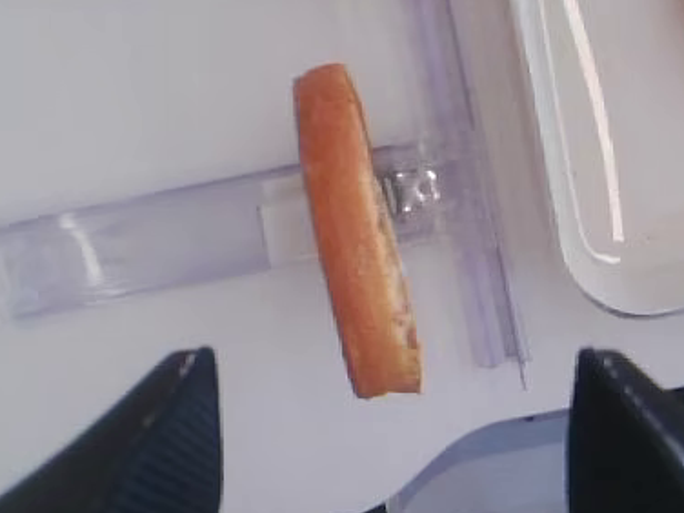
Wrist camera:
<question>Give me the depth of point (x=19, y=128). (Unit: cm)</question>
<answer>30.2</answer>
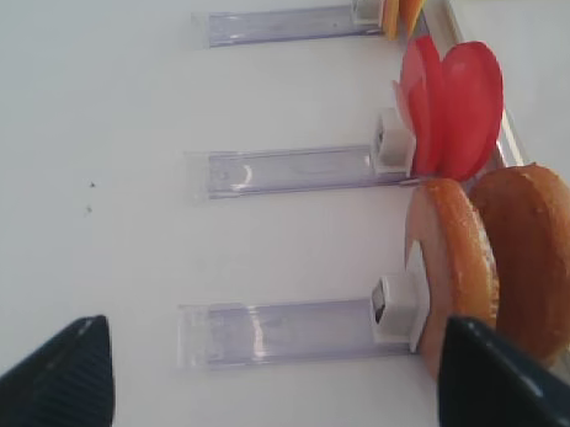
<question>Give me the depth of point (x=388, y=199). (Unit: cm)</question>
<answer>38.6</answer>
